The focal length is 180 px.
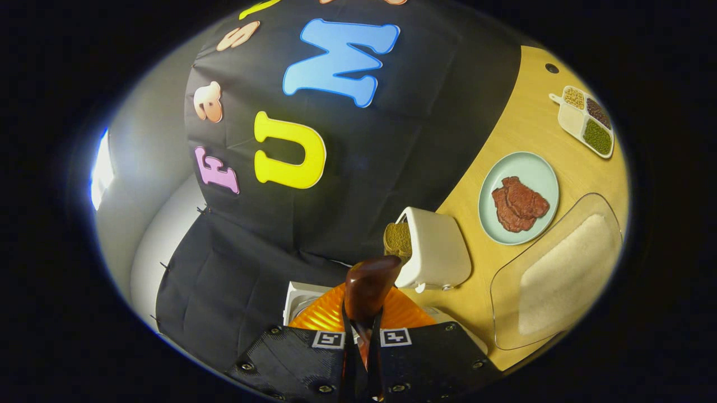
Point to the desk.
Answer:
(532, 129)

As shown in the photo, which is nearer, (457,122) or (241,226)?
(457,122)

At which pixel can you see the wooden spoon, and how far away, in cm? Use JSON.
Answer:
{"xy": [366, 291], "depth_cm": 7.8}

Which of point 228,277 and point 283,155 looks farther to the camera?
point 228,277

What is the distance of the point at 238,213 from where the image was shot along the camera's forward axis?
664mm

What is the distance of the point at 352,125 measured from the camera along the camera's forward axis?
47.1cm

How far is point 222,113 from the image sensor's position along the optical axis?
0.462 m

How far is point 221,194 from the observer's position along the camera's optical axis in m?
0.628

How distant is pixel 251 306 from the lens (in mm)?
820

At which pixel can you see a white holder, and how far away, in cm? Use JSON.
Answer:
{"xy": [437, 252], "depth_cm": 35.2}

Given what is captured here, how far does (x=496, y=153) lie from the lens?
361mm

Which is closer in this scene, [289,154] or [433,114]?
[433,114]

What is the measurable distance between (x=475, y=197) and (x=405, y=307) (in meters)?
0.459

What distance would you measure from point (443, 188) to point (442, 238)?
0.240 meters

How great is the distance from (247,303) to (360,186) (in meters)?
1.084

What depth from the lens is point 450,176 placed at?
522 millimetres

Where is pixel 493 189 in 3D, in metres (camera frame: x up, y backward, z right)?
(0.043, -0.348, 0.325)

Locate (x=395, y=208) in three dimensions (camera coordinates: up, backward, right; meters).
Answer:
(-0.014, -0.632, 0.127)

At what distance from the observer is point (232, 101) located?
0.429 meters

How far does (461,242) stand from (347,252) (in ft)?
1.680
